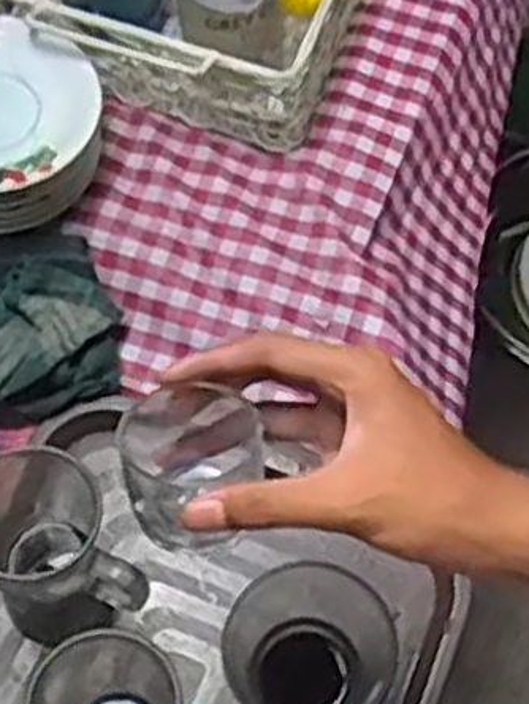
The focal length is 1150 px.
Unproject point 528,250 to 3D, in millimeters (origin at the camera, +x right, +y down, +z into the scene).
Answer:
(333, -128, 1448)

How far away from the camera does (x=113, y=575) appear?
63.1 cm

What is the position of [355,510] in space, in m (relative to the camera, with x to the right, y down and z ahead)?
(0.034, 0.059, 0.429)

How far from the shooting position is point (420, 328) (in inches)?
33.24

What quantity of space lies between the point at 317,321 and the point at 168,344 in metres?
0.106

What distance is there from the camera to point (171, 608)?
2.408 ft

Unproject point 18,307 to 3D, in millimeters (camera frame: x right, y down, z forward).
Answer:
(-170, -31, 809)

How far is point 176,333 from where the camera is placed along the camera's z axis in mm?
816

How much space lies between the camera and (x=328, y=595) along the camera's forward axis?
2.288ft

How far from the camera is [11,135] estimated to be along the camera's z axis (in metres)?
0.789

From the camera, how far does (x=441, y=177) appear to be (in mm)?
916

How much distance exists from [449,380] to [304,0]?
322 millimetres

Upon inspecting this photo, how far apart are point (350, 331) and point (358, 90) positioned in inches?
8.11

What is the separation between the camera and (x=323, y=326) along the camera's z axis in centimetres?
79.9

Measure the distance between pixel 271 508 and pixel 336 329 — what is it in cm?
37.8

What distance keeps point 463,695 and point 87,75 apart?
2.752ft

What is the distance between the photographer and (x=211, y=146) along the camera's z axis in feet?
2.838
